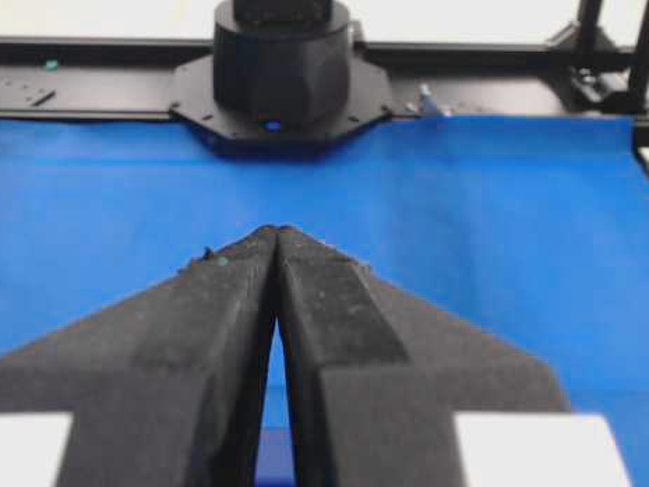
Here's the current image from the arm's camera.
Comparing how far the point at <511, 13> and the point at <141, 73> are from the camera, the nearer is the point at <141, 73>.
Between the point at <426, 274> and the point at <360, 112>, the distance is 20.6 cm.
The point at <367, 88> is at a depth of 82.3 cm.
